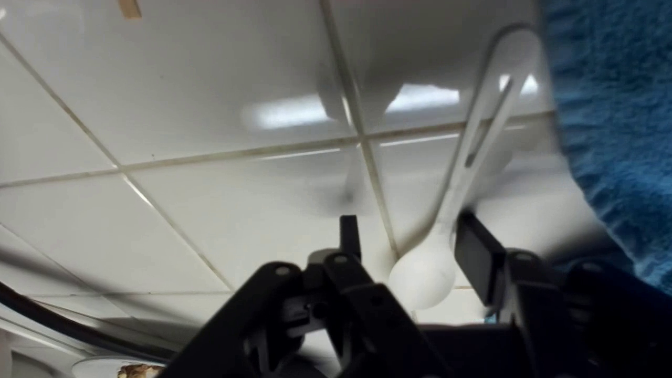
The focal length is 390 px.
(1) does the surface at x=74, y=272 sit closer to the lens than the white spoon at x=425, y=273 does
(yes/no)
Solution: No
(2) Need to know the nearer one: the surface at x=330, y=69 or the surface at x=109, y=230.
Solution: surface at x=330, y=69
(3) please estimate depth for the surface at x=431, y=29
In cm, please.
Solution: 10.7
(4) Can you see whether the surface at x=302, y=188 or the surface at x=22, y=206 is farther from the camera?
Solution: surface at x=22, y=206
